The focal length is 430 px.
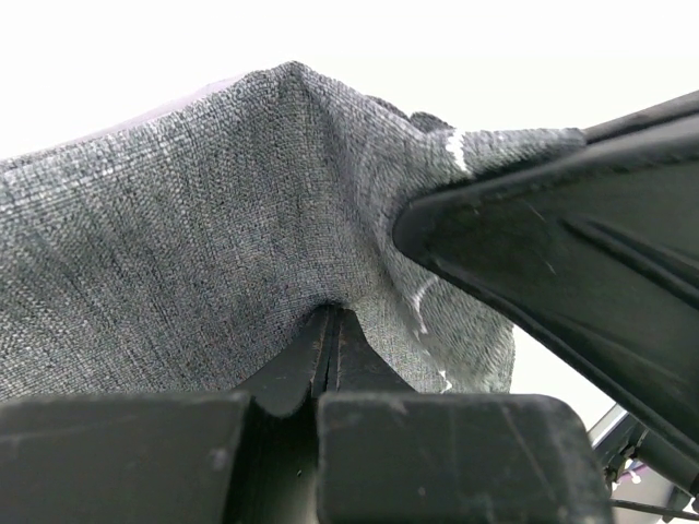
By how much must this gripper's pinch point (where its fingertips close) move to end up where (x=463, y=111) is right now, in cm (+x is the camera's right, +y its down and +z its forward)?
(4.5, -7.1, 0.1)

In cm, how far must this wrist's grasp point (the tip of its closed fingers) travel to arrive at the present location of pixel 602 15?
16.3

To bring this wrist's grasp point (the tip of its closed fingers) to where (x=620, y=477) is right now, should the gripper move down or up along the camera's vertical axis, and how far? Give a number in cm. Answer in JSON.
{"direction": "down", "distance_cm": 22.7}

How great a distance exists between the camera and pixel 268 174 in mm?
109

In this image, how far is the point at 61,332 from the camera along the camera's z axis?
3.85 inches

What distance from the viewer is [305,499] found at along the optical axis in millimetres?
69

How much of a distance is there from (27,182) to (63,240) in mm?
13

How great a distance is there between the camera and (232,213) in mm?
108

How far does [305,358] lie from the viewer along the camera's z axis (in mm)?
95

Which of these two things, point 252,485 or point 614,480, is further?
point 614,480

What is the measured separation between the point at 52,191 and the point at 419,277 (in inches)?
3.27

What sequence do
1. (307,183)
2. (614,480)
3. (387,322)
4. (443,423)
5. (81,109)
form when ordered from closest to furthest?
1. (443,423)
2. (81,109)
3. (307,183)
4. (387,322)
5. (614,480)

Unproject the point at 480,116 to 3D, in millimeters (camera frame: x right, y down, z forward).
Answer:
(47, -56, 155)

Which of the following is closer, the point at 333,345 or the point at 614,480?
the point at 333,345

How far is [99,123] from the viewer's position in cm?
9.3

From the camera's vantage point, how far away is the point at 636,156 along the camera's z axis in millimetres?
66

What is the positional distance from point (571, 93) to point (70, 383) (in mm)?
208

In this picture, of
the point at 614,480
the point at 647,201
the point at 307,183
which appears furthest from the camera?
the point at 614,480

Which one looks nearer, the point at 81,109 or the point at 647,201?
the point at 647,201

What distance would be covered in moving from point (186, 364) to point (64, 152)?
61mm

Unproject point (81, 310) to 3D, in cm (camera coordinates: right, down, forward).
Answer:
(-6.3, 1.0, 9.8)

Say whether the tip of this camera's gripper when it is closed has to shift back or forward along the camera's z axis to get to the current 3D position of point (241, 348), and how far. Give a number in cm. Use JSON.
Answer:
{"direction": "back", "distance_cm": 2.4}

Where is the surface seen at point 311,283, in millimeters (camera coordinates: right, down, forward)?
(-12, 5, 128)

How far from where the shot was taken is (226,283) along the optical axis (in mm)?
114

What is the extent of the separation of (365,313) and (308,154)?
57 millimetres

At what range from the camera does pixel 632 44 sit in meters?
0.192
